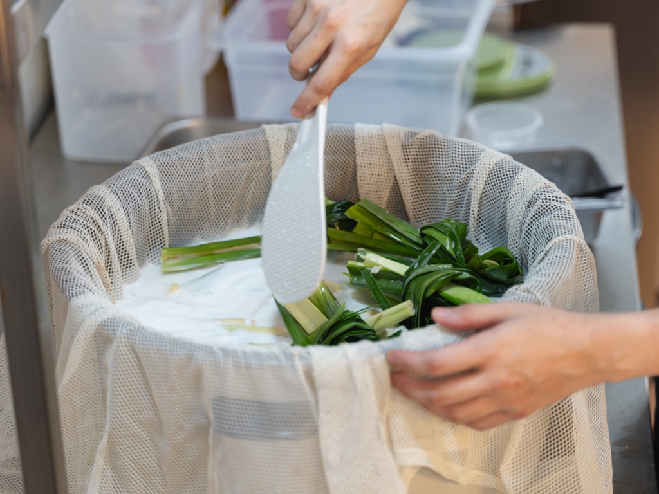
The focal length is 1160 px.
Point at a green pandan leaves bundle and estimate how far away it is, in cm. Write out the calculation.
Location: (378, 270)
Edge pixels: (164, 270), (520, 270)
Apparent size = 520 - 164 = 356 px
True size ≈ 33.6 cm
Distance = focal length * true size / apparent size = 1160 * 33.6 / 356 = 109.5 cm
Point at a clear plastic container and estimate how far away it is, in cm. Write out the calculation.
Location: (504, 125)
Edge pixels: (466, 124), (542, 125)
Apparent size = sqrt((542 - 466)^2 + (125 - 124)^2) = 76 px
True size ≈ 10.8 cm
Distance = focal length * true size / apparent size = 1160 * 10.8 / 76 = 164.8 cm
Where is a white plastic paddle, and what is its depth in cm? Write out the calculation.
Location: (298, 215)
Edge pixels: (286, 301), (320, 102)
Apparent size = sqrt((320 - 286)^2 + (301 - 102)^2) = 202 px
True size ≈ 17.6 cm
Distance = focal length * true size / apparent size = 1160 * 17.6 / 202 = 101.1 cm
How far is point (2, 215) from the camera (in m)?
0.791
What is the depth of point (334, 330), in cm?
101.3
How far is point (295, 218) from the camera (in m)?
1.003
